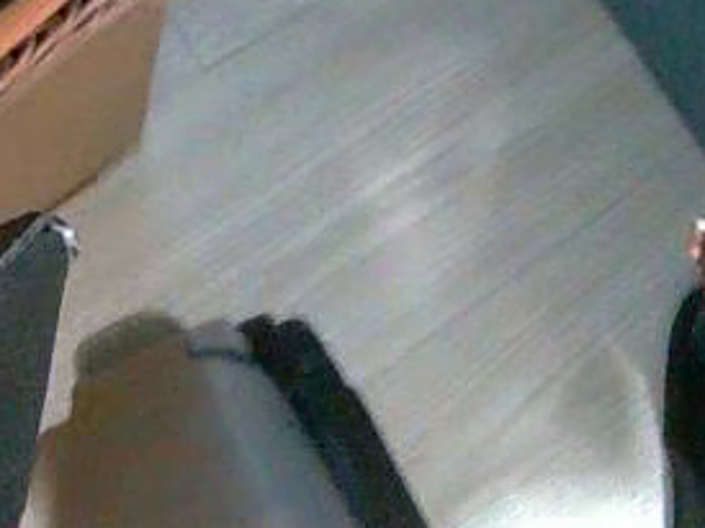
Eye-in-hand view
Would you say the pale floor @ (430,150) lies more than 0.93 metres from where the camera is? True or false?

false

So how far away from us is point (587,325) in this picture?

0.613 metres

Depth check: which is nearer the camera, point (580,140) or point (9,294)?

point (9,294)

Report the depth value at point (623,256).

0.622 metres

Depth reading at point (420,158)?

0.597 metres

